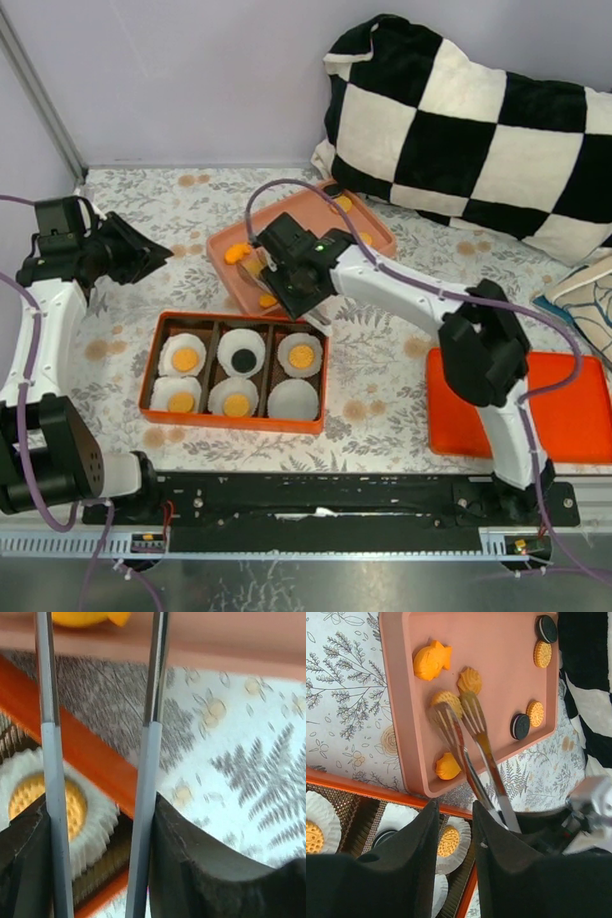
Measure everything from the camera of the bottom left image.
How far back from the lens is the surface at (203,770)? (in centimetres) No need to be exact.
24 centimetres, roughly.
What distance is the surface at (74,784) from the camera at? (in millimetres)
It's roughly 220 millimetres from the lens.
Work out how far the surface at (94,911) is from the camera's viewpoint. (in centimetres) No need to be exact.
It's about 20 centimetres away.
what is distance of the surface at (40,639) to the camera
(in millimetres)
About 107 millimetres from the camera.
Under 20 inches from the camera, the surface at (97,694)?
Yes
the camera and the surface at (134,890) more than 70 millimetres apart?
Yes
